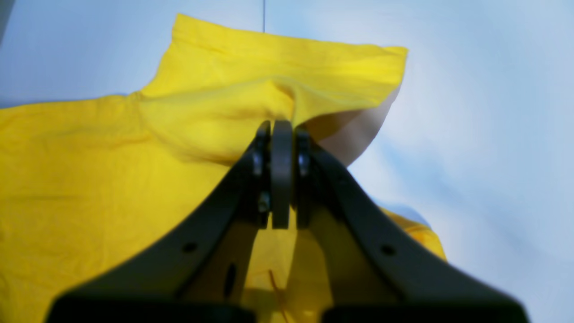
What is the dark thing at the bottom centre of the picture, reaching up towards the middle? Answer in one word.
Gripper
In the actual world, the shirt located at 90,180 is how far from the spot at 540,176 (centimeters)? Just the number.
34.4
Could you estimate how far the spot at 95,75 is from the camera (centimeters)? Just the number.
25.6
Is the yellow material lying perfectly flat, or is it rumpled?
It is rumpled, with part of it raised and folded near the gripper.
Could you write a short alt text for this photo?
A dark gripper reaches down to a piece of yellow cloth on a pale surface.
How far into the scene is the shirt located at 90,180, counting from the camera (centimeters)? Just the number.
22.9
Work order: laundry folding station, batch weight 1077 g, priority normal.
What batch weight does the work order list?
1077 g
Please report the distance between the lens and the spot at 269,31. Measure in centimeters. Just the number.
20.5
